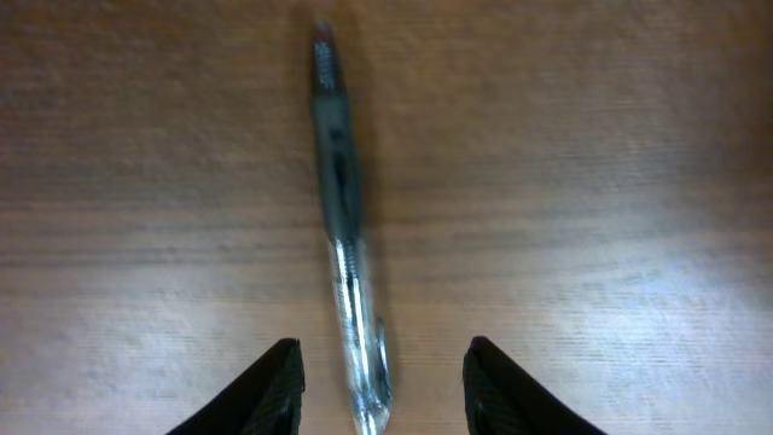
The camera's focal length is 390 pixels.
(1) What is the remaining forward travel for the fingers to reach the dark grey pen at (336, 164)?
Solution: 34 millimetres
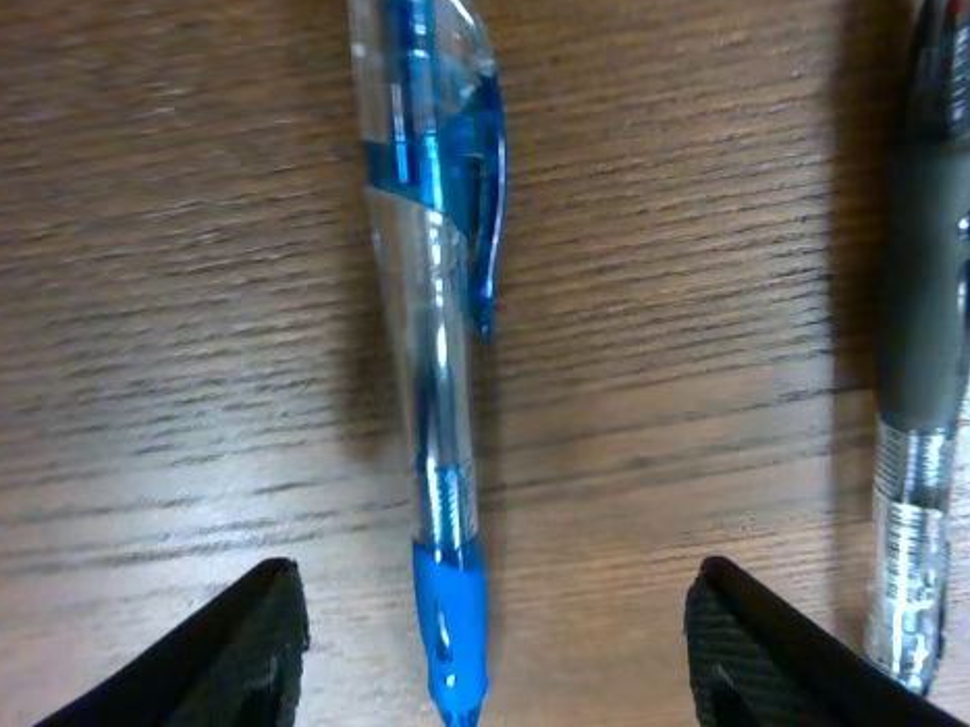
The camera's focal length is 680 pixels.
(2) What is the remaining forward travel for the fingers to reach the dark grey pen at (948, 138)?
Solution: 7 millimetres
